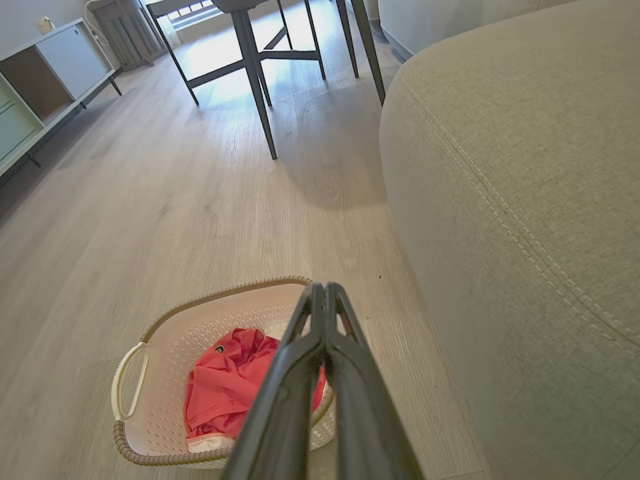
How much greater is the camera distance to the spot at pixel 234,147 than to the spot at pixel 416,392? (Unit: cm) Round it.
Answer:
79 cm
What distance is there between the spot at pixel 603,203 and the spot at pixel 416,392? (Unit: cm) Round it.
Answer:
38 cm
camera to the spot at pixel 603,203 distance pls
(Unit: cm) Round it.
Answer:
20 cm
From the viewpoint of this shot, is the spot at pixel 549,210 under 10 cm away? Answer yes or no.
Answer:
no
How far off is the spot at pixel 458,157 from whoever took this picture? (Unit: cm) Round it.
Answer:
30 cm
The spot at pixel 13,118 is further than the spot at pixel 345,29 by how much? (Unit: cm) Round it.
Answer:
20 cm
